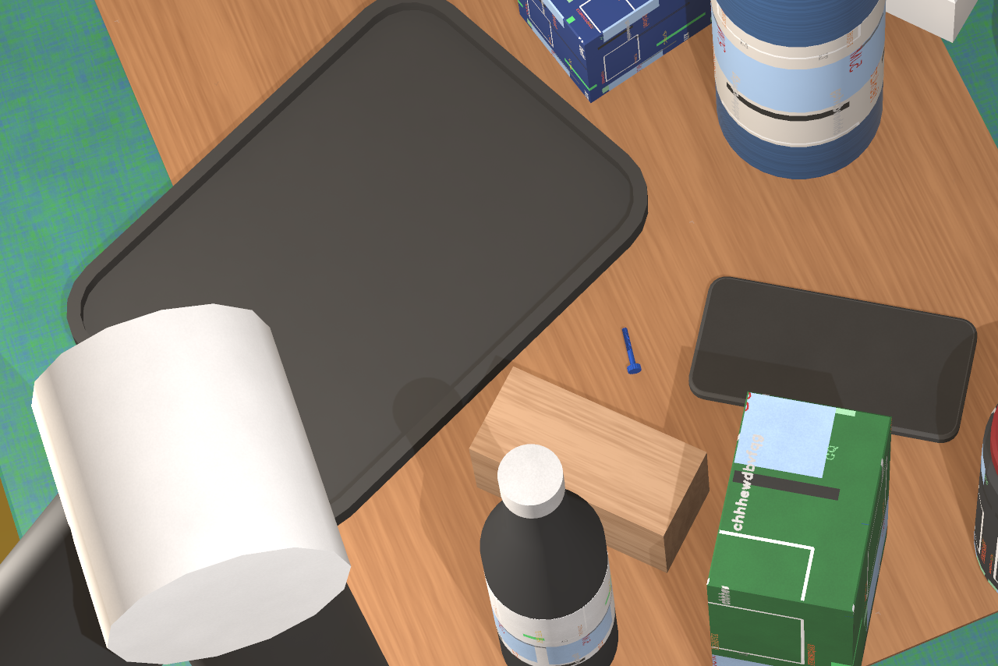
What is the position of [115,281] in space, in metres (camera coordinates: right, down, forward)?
(-0.202, -0.027, 2.243)

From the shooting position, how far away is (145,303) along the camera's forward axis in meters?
2.236

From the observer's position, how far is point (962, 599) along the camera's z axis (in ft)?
7.037

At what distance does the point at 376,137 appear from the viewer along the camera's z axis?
2264 millimetres

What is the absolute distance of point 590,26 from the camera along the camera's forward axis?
2.206 m

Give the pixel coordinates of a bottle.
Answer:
[547, 568]

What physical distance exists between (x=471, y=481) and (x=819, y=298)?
20.4 centimetres

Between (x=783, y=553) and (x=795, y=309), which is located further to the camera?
(x=795, y=309)

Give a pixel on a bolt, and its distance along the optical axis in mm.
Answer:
(632,366), 2199 mm

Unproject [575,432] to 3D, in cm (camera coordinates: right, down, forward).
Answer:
(3.9, 5.0, 213.6)

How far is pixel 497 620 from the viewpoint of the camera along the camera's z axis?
2.085 m

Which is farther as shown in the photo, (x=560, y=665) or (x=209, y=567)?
(x=560, y=665)

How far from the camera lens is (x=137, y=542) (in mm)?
1434

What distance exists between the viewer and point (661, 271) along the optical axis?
2226mm

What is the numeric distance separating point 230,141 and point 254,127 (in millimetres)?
15

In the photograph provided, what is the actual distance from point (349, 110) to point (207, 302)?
0.132m

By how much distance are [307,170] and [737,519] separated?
1.247 ft

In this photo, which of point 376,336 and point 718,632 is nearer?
point 718,632

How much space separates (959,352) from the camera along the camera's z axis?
7.179 feet
